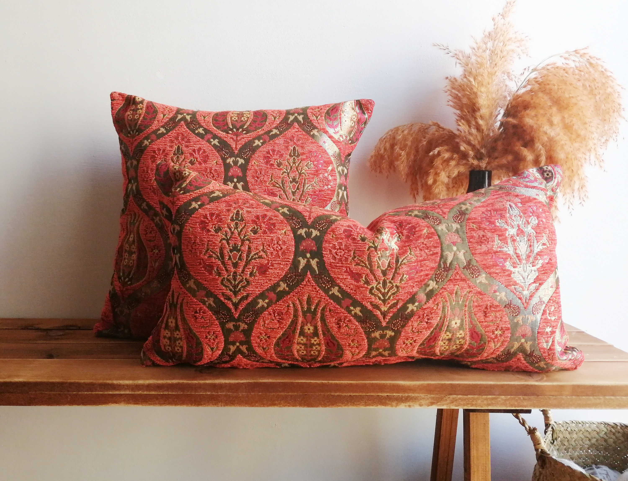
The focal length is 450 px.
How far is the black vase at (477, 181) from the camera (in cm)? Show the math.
Edge pixels: (468, 181), (491, 181)
True size ~ 5.2 cm
Size in pixels = 491 - 468 = 23 px
Depth = focal length * true size / size in pixels = 450 * 5.2 / 23 = 101.7 cm
